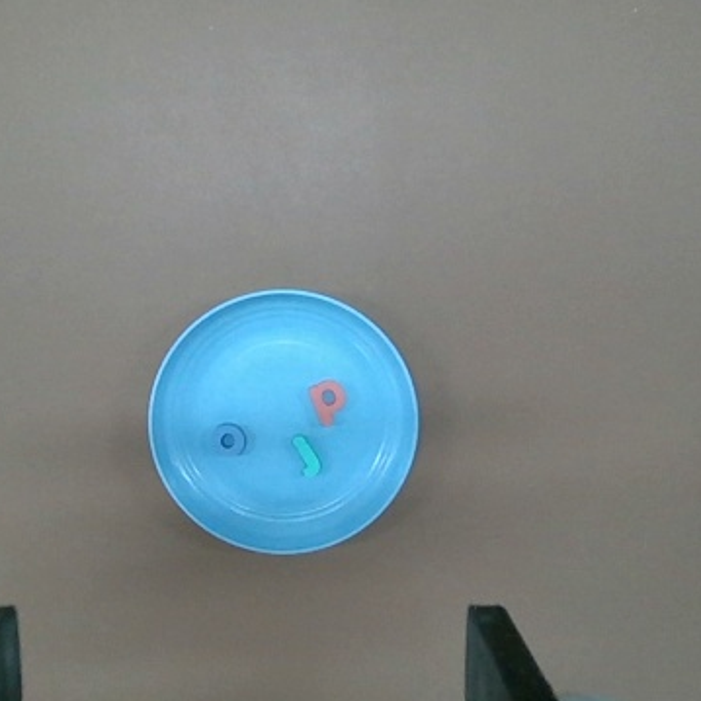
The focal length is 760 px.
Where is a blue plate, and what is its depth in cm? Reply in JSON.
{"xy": [284, 401], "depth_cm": 57.2}
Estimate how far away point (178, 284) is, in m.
0.567
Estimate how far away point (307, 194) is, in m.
0.561
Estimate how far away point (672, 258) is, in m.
0.568
